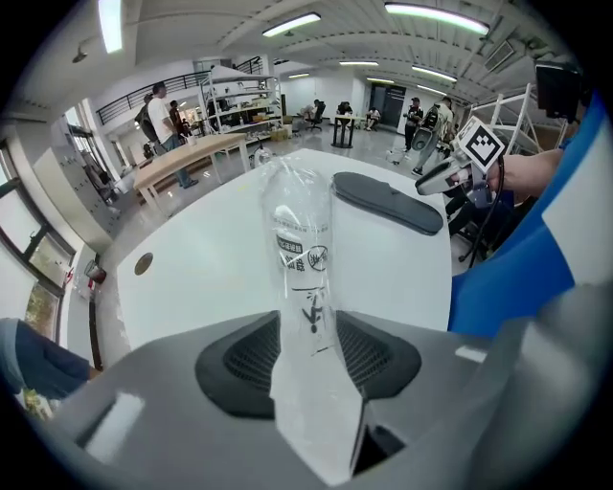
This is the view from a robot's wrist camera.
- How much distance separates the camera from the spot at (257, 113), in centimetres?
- 289.0 centimetres
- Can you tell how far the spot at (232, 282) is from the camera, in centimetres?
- 18.8 centimetres
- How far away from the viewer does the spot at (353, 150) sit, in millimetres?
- 2978 millimetres
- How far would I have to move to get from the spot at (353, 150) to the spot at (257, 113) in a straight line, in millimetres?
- 2657 millimetres
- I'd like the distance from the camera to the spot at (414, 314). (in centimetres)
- 15.3 centimetres
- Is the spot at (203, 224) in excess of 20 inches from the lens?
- No
